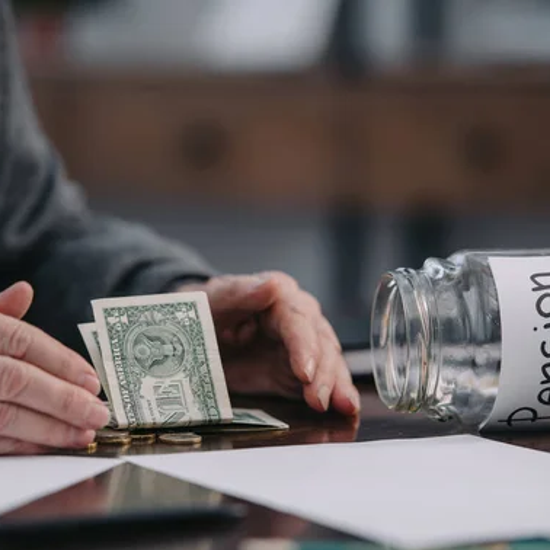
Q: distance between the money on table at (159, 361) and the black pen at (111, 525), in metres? 0.212 metres
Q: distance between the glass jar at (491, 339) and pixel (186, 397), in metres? 0.145 metres
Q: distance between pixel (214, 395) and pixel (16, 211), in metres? 0.392 metres
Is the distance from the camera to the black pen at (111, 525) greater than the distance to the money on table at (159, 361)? no
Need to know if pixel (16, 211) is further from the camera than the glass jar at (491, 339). yes
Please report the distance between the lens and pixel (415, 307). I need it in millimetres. 903 millimetres
